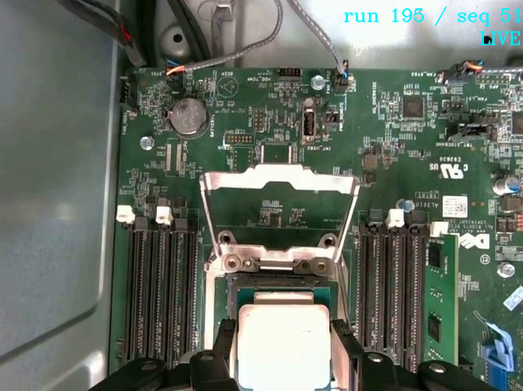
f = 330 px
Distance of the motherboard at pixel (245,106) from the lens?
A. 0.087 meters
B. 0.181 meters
B
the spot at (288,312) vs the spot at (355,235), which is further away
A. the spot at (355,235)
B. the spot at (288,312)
A
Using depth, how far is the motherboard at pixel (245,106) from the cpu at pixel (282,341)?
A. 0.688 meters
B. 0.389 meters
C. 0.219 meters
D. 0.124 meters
D
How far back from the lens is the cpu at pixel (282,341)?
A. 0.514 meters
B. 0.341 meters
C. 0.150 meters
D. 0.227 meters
C
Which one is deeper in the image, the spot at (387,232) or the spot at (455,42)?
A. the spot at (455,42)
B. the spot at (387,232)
A
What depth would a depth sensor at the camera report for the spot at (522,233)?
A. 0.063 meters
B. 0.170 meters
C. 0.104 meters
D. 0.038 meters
B
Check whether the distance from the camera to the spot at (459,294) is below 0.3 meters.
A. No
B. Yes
B
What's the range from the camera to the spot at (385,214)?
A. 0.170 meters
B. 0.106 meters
A
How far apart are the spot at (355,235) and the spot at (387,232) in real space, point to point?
0.016 meters
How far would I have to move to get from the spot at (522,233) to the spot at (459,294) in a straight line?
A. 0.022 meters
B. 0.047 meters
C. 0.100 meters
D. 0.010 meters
B
